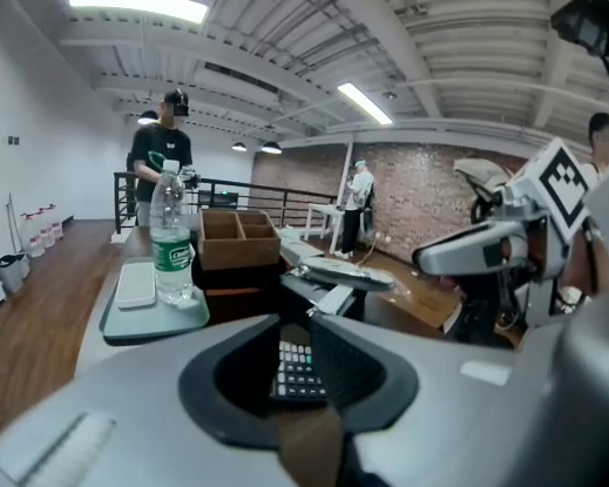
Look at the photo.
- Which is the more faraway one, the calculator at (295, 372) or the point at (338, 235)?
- the point at (338, 235)
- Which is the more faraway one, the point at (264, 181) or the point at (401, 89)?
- the point at (264, 181)
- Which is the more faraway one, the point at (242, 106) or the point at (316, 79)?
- the point at (242, 106)
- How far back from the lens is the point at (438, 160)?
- roughly 2.56 m
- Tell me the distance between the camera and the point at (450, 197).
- roughly 2.52 m
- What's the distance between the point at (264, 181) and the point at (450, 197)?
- roughly 5.59 m
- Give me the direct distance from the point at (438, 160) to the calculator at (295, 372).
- roughly 3.71 m
